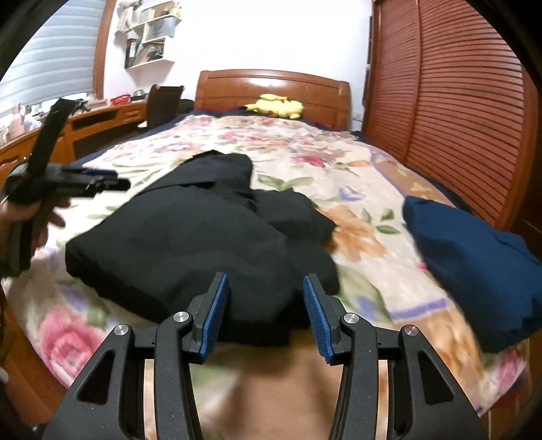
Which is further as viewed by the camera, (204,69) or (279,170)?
(204,69)

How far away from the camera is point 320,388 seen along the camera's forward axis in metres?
0.12

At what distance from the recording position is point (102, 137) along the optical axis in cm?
119.8

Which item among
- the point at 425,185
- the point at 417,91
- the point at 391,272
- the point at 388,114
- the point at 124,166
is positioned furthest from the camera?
the point at 388,114

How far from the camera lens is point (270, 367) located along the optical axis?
13.4 centimetres

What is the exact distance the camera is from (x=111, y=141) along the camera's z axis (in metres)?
1.32

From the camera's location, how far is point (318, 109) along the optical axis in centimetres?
165.1

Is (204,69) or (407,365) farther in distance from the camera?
(204,69)

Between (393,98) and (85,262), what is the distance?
1.51 meters

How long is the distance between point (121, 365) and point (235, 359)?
0.375 feet

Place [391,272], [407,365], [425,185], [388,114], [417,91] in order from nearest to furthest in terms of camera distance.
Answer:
[407,365] < [391,272] < [425,185] < [417,91] < [388,114]

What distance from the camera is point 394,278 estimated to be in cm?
23.2

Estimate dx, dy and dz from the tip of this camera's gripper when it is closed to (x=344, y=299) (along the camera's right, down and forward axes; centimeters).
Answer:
(8.4, 4.2, 6.9)

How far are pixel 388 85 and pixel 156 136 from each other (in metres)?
1.51

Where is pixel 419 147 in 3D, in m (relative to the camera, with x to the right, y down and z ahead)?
(0.719, -0.355, 0.713)

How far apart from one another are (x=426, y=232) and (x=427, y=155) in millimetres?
680

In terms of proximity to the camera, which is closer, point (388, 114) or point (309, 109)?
point (388, 114)

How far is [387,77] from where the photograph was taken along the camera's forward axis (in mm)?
978

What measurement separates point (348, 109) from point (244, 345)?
207.3cm

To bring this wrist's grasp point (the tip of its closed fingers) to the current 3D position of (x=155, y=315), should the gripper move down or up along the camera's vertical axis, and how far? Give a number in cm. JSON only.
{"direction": "down", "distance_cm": 3.7}

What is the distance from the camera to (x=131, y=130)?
150.9 centimetres

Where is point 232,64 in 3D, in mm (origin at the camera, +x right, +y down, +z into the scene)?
(-307, -1583, 1591)

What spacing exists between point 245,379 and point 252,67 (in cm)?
220.6

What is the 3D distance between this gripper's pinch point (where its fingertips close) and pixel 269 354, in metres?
0.07

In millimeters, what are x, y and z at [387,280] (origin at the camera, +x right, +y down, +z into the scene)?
(160, 72, 230)

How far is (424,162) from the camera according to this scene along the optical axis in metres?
0.68

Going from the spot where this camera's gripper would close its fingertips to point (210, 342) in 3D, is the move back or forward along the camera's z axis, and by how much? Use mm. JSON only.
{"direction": "back", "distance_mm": 61}
